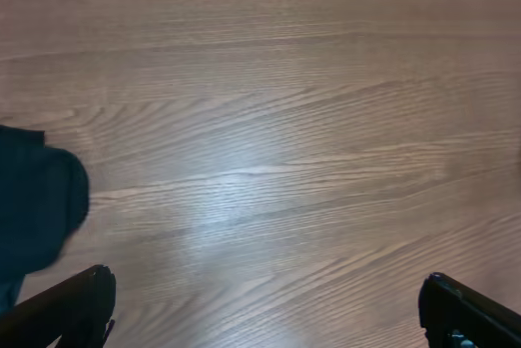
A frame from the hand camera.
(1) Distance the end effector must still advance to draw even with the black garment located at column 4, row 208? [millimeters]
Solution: The black garment located at column 4, row 208: 230 millimeters.
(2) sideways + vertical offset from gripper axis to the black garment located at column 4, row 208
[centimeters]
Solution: Go 29.6 centimeters to the left and 12.4 centimeters down.
